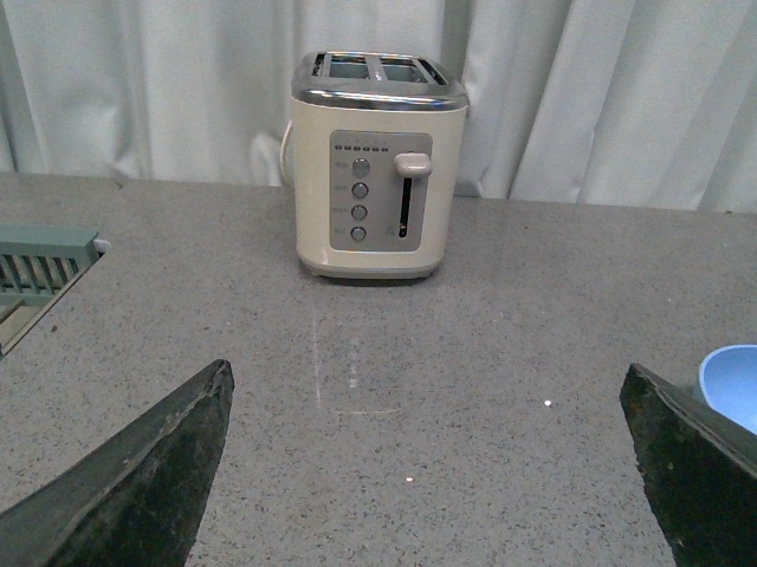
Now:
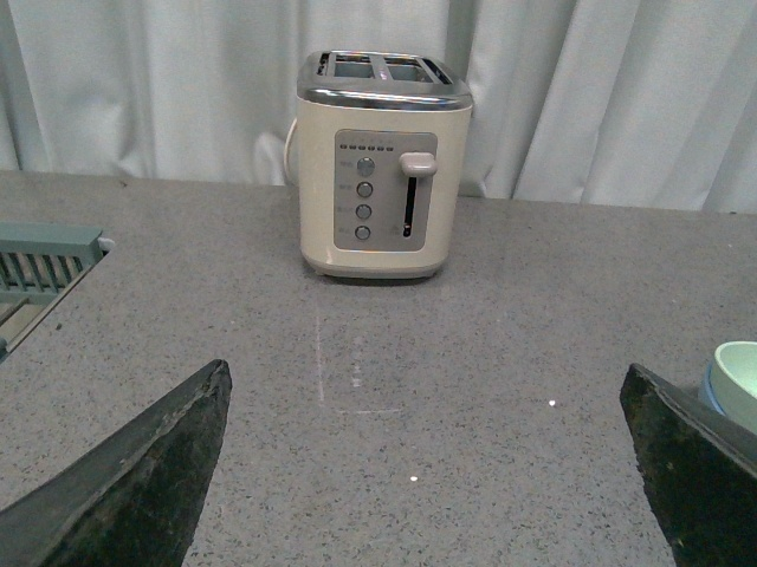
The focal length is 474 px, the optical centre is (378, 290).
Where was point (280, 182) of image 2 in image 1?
[277, 183]
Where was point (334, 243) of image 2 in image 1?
[329, 244]
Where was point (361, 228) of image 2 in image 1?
[356, 229]
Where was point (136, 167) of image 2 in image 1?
[132, 168]
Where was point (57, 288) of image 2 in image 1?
[53, 290]
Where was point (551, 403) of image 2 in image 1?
[547, 403]
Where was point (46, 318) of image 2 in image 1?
[41, 320]
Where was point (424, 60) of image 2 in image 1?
[419, 61]
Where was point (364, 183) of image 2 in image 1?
[360, 184]
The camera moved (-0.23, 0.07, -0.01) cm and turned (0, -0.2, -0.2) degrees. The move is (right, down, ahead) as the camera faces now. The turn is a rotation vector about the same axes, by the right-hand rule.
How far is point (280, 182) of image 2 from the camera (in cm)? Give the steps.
Same point in image 1: (277, 183)
Lens distortion: small
With the camera's turn undone = (277, 183) rotated by (0, 0.2, 0.2) degrees = (279, 183)
Shift in x = 279 - 280 = -1 px, too small to triangulate
Estimated depth ≈ 70.5 cm
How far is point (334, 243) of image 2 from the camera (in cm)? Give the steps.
Same point in image 1: (329, 244)
Lens distortion: small
With the camera's turn undone = (329, 244) rotated by (0, 0.2, 0.2) degrees = (331, 244)
Shift in x = 331 - 334 = -3 px, too small to triangulate
Estimated depth ≈ 44.7 cm
